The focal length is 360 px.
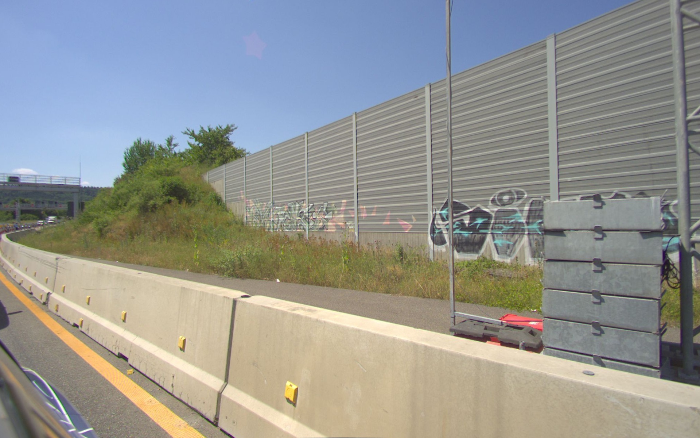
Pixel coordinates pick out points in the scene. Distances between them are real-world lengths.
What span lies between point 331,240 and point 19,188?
4840cm

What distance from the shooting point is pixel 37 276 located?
7911 mm

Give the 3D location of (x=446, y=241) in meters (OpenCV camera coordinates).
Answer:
(3.33, 0.74, 11.87)

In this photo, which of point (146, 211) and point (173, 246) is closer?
point (173, 246)

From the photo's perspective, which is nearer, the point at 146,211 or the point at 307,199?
the point at 307,199

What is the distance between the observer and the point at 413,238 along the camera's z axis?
13032 mm

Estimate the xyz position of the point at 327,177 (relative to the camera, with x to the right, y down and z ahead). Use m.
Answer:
(-0.78, -1.86, 17.23)

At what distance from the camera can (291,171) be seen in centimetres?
2006

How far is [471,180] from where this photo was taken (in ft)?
36.7

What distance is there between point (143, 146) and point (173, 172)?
96.9ft

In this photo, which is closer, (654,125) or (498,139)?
(654,125)

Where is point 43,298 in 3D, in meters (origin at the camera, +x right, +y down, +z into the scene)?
(-5.74, 1.48, 6.93)

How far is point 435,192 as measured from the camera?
40.2ft

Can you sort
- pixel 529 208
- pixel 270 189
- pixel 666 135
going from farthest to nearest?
pixel 270 189
pixel 529 208
pixel 666 135

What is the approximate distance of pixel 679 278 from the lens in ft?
8.39

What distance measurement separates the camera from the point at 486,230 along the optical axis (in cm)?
1081

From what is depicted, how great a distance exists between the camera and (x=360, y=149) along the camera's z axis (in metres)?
15.4

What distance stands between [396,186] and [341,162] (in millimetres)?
3623

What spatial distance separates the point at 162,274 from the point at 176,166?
23.6m

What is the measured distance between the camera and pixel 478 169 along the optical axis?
10.9 meters

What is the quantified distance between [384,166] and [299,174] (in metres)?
6.52

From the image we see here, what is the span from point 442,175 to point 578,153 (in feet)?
13.3

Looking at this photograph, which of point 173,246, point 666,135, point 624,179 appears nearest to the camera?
point 666,135
